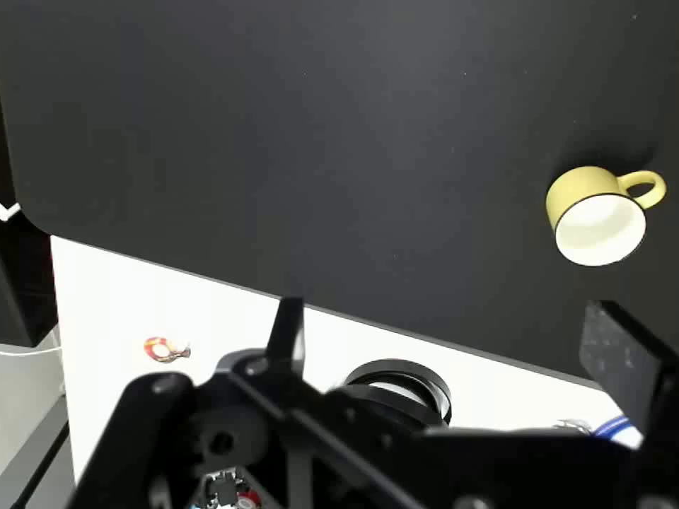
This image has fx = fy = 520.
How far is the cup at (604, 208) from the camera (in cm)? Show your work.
Actual size ≈ 10.9 cm
Opposite edges: (600, 265), (608, 171)
Apparent size = sqrt((608 - 600)^2 + (265 - 171)^2) = 94 px
Depth = focal length * actual size / apparent size = 520 * 10.9 / 94 = 60.3 cm
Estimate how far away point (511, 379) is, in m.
0.871
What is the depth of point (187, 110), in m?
0.652
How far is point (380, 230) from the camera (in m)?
0.716
